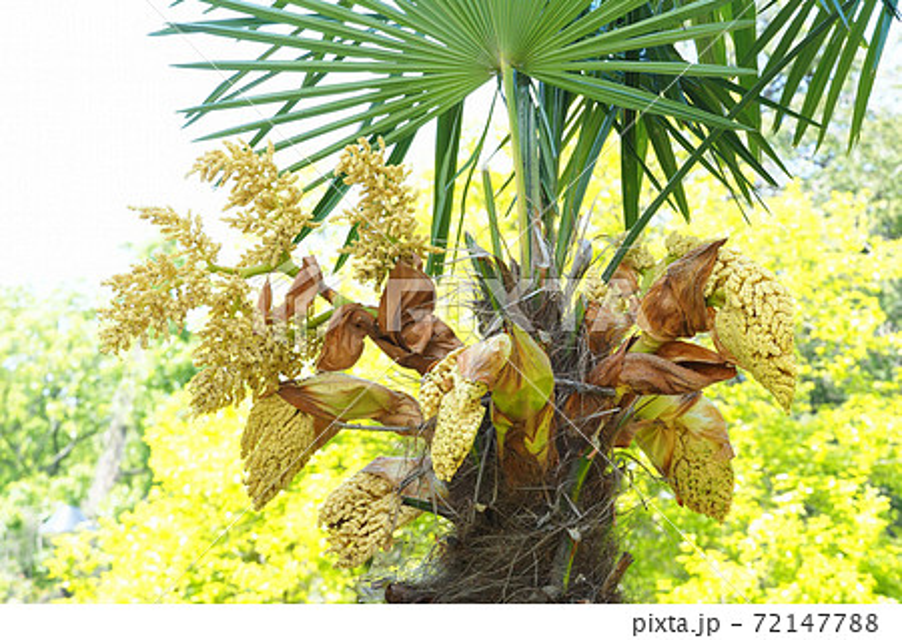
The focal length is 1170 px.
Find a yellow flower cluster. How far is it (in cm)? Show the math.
Pixel: (752, 317)
Endpoints: (696, 239), (790, 404)
Size in the image = √((790 - 696)² + (404 - 239)²) = 190 px
Physical size ≈ 27.0 cm
Depth = focal length · physical size / size in the image = 1170 · 27.0 / 190 = 166.3 cm
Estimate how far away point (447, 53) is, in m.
1.904
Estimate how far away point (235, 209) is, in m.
1.770
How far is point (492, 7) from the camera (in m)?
1.838
